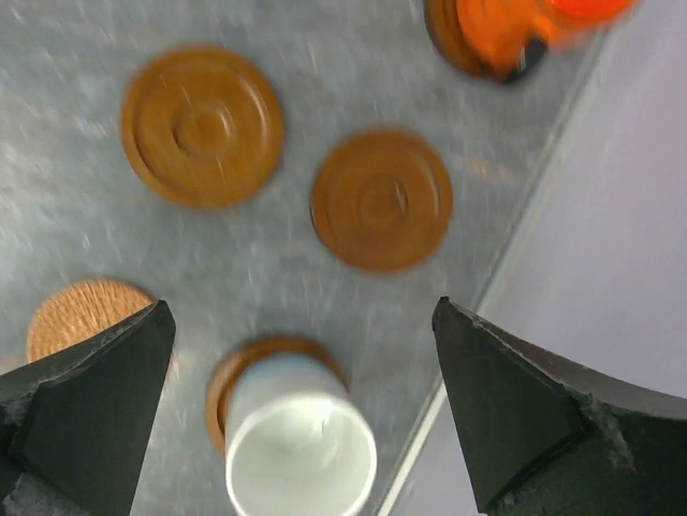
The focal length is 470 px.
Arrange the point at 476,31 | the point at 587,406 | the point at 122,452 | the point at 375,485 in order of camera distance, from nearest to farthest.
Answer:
the point at 587,406
the point at 122,452
the point at 476,31
the point at 375,485

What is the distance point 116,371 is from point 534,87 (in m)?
0.38

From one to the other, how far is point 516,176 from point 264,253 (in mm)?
213

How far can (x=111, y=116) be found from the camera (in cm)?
30.2

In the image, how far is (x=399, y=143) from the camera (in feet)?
1.15

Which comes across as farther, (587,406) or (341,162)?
(341,162)

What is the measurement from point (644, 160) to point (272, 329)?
11.39 inches

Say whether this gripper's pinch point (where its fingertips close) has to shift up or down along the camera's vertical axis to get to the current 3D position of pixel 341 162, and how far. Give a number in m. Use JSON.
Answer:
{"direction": "up", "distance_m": 0.087}

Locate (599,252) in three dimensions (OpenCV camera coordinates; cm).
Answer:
(17.7, -0.4, 33.5)

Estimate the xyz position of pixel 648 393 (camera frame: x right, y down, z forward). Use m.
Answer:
(0.051, 0.023, 0.082)

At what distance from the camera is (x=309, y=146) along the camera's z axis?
1.115ft

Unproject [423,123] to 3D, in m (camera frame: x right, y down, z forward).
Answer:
(0.060, -0.103, 0.360)

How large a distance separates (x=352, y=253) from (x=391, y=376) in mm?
107

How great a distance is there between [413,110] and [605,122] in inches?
6.96

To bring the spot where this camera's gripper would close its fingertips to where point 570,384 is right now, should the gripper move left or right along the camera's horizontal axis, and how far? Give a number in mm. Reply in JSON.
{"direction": "right", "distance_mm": 53}

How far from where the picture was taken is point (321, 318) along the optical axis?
357mm

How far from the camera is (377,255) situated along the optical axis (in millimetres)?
355

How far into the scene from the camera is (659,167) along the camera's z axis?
322mm

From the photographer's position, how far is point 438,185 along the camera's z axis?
358 mm

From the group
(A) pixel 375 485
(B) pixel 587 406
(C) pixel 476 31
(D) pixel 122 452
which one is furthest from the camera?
(A) pixel 375 485

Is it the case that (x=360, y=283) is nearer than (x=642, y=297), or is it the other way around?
(x=642, y=297)

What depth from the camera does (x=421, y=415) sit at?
38.9 centimetres

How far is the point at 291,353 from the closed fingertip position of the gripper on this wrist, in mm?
199

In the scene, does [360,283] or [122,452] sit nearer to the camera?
[122,452]

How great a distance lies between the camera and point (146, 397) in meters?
0.12

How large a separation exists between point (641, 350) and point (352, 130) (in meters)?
0.23

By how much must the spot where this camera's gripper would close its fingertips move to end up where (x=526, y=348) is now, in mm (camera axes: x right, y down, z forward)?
(53, 3, -44)
